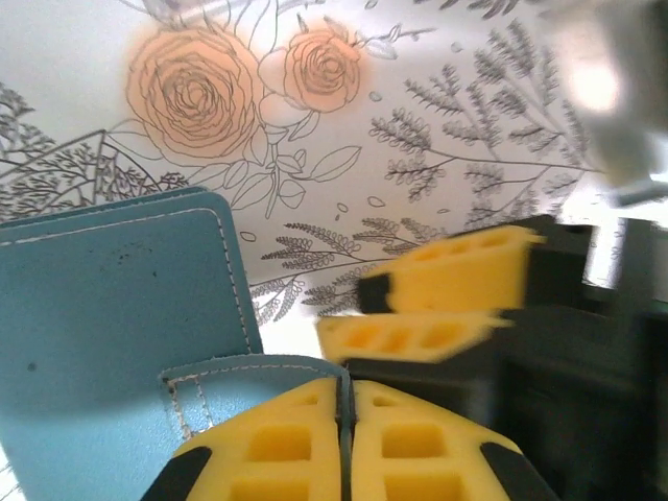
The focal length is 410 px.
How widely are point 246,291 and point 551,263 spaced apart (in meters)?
0.085

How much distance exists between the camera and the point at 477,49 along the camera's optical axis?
0.153 m

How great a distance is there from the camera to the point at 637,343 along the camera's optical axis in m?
0.071

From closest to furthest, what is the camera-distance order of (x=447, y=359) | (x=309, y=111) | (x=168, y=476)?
(x=168, y=476) < (x=447, y=359) < (x=309, y=111)

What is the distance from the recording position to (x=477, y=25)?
151 mm

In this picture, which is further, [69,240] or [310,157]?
[310,157]

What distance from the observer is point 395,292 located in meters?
0.144

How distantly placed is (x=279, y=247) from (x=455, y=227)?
0.072m

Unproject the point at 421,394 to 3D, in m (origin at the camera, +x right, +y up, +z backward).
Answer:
(0.017, -0.029, -0.081)

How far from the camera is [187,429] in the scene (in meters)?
0.119

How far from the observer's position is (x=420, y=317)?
0.338 feet

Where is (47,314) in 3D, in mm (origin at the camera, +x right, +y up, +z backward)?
(-75, -16, -104)

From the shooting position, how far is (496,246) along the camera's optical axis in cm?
12.4

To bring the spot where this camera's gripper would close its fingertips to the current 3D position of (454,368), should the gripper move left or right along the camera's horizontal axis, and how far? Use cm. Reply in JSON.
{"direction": "right", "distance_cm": 2.1}

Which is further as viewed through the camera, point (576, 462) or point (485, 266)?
point (485, 266)

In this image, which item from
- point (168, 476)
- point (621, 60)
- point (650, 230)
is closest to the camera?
point (168, 476)

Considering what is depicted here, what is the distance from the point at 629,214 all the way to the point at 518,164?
75mm

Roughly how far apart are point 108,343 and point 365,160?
9.9 centimetres

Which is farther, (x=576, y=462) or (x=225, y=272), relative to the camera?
(x=225, y=272)

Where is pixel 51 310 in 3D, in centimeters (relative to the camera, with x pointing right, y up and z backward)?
(-7.4, -1.5, -10.4)

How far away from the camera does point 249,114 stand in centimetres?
13.0

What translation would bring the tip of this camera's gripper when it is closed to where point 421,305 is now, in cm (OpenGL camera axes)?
(2.7, 1.6, -4.7)

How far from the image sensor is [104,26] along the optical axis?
0.371 feet

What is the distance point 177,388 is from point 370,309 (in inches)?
2.79

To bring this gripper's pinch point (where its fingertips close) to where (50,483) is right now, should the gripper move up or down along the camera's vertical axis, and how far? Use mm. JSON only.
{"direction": "down", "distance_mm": 34}

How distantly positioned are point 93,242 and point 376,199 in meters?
0.091

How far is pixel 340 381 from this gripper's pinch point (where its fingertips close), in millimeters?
9
